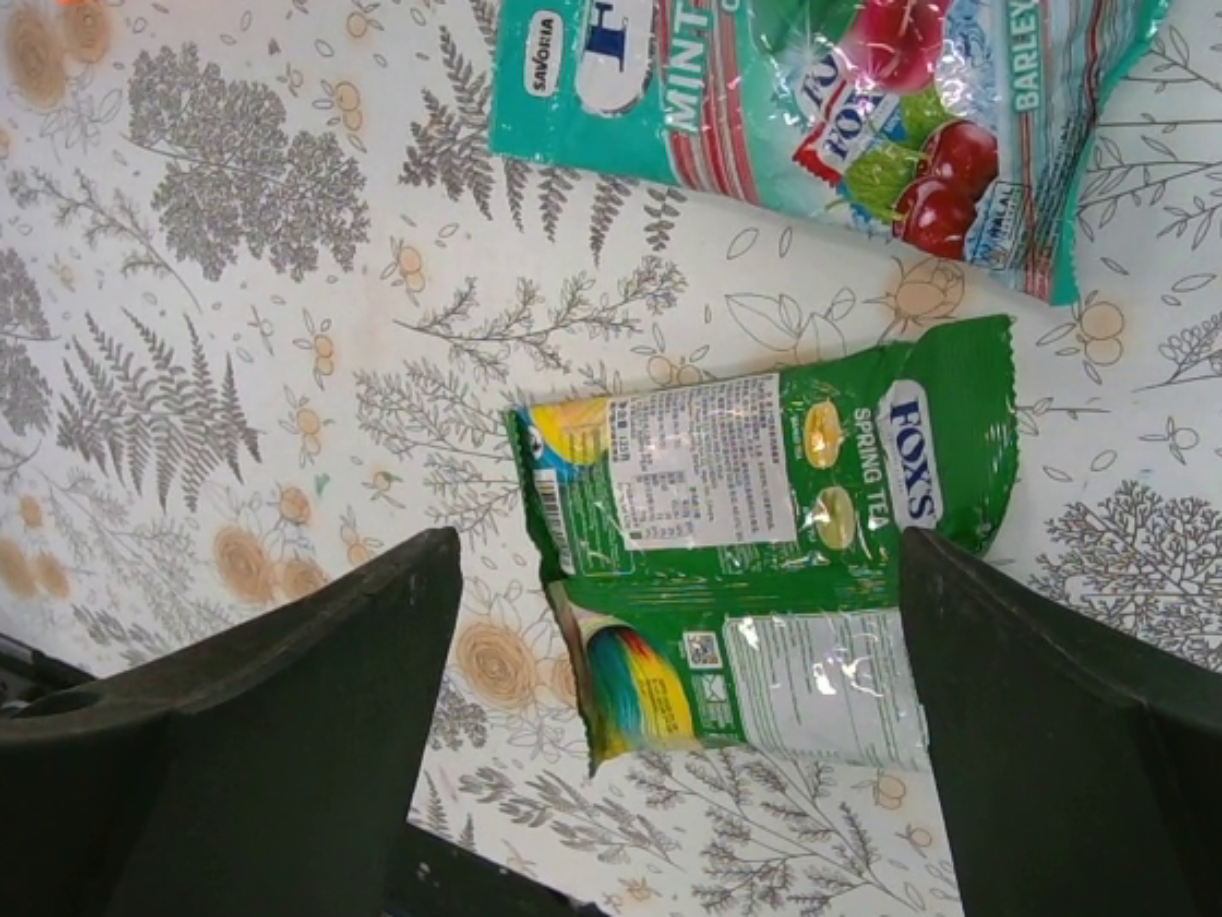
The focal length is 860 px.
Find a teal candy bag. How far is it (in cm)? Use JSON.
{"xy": [880, 68], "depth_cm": 20.0}
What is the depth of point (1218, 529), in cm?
22.0
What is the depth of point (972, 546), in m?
0.240
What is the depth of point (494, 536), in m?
0.330
